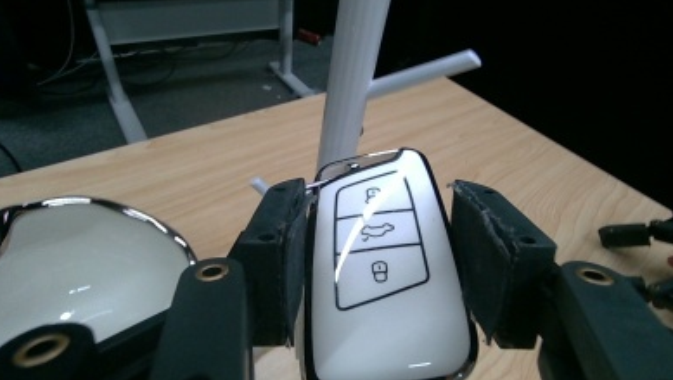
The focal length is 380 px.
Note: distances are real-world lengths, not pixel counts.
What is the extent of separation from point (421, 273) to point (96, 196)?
360 millimetres

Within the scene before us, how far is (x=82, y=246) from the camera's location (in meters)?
0.230

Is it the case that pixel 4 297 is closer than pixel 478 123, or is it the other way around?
pixel 4 297

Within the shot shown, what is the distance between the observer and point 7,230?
19.6cm

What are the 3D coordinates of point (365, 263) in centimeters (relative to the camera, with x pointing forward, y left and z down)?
(9.1, -0.7, 1.8)

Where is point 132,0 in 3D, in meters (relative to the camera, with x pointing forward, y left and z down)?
(1.375, 0.752, -0.699)

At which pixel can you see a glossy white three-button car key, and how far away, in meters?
(379, 270), 0.090 meters

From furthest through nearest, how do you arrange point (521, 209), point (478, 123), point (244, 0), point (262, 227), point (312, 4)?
1. point (312, 4)
2. point (244, 0)
3. point (478, 123)
4. point (521, 209)
5. point (262, 227)

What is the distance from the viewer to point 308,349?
0.269 feet

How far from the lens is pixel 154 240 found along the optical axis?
0.231 meters

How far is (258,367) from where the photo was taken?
26.1cm

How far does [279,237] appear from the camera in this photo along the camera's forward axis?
7.5 centimetres

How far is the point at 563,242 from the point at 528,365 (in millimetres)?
154

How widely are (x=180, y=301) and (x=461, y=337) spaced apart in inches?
2.23

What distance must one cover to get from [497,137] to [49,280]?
511 mm

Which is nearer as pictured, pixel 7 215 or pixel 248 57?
pixel 7 215

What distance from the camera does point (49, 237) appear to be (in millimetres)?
218

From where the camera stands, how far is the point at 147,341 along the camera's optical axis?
64 mm
